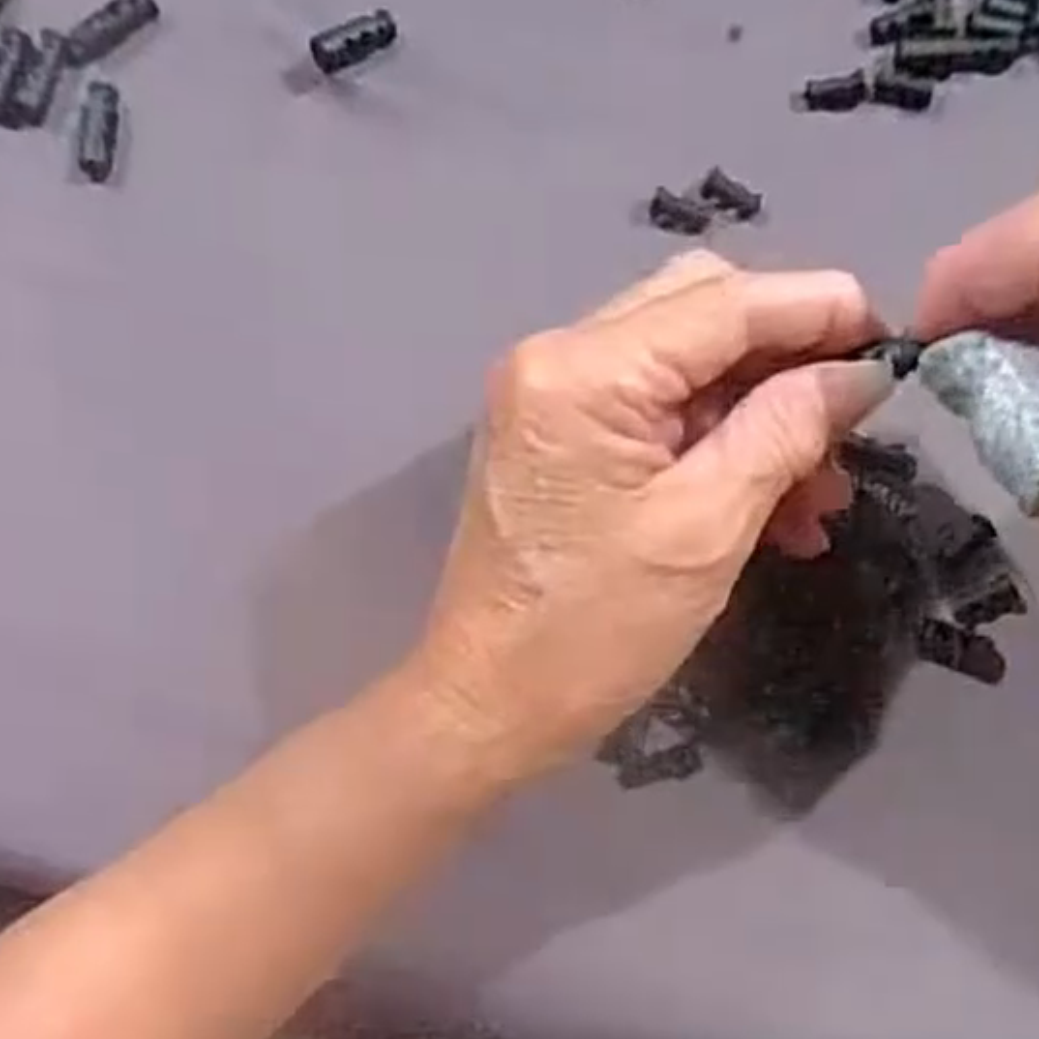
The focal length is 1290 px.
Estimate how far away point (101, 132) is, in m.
0.347
